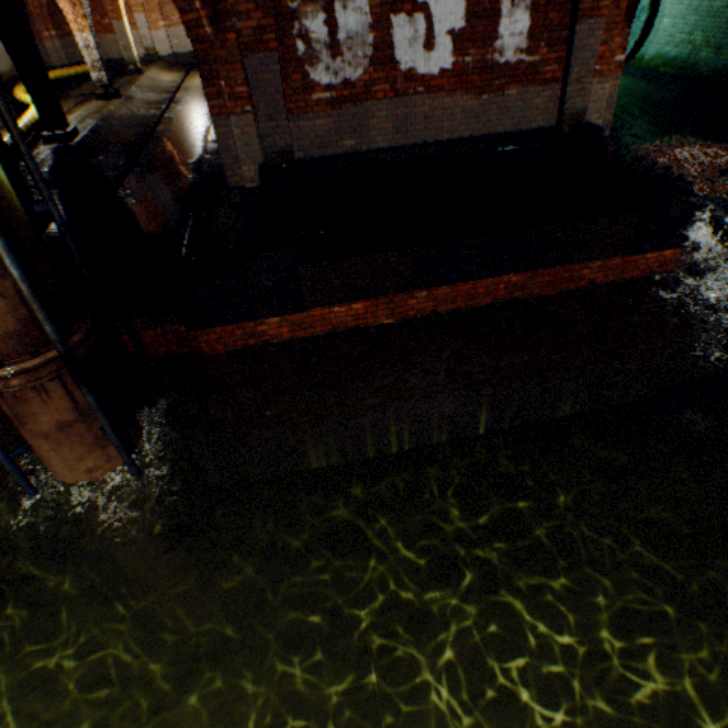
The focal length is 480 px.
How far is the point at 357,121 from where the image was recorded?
24.9 feet

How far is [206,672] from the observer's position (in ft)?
25.1

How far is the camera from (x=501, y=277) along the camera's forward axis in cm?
727

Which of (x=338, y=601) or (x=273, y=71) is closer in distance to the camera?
(x=273, y=71)

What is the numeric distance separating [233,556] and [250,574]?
428mm

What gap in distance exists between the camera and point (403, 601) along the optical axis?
26.4 ft

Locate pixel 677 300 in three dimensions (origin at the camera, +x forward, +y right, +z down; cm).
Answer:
(827, 548, -112)

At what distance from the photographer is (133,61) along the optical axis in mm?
18773

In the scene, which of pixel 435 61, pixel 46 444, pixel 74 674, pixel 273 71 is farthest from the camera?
pixel 74 674

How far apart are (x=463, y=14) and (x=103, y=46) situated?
23.1m

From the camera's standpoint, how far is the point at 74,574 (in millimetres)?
8556

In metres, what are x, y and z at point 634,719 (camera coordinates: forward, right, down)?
(6.85, 3.78, 4.93)

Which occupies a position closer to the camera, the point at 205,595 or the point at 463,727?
the point at 463,727

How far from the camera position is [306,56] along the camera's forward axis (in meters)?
6.90

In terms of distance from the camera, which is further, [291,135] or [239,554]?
[239,554]

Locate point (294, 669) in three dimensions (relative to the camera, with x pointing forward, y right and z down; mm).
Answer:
(7590, -1041, 4621)

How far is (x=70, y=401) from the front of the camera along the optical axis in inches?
193

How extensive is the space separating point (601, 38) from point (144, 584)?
10.7 meters

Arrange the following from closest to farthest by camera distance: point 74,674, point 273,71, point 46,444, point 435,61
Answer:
point 46,444 < point 273,71 < point 435,61 < point 74,674

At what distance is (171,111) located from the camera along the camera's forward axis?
1563 centimetres

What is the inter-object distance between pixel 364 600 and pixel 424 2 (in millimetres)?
9220

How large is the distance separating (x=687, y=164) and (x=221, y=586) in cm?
1124

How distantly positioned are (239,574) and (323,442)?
260 centimetres
